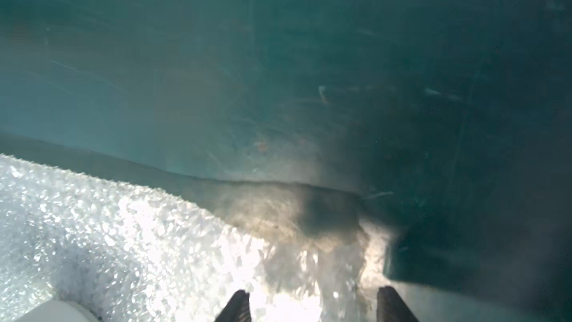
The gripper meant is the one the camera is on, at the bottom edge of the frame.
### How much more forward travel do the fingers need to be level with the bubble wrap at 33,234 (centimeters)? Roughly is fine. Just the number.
8

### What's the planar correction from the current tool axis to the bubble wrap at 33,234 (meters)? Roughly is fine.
left: 0.19; down: 0.04

